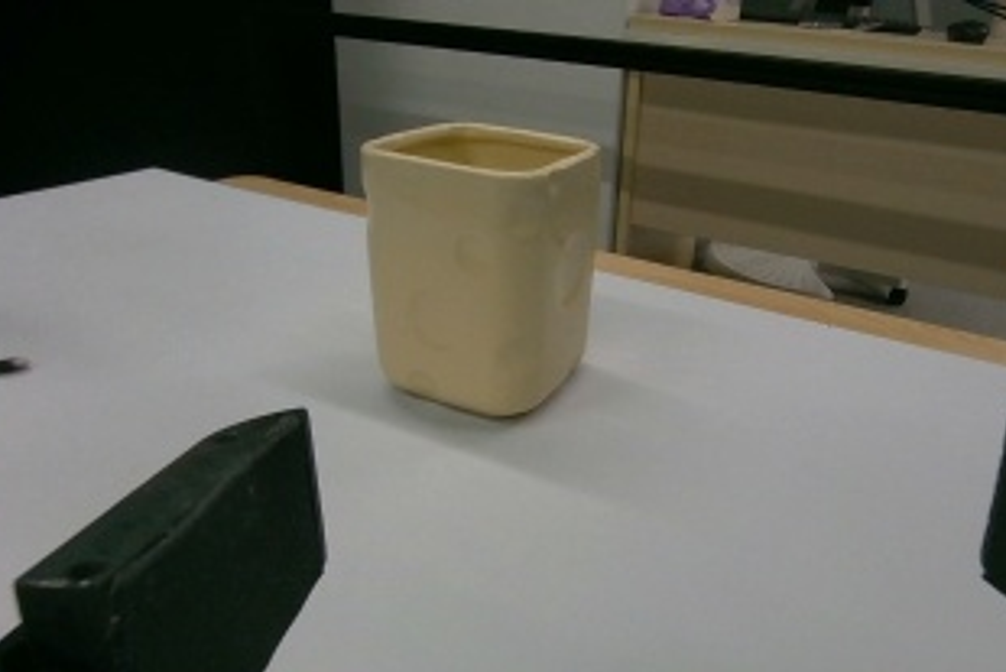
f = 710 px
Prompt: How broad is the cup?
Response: approximately 9.5 centimeters

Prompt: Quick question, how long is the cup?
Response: approximately 13.5 centimeters

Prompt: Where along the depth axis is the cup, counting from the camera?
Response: approximately 26.9 centimeters

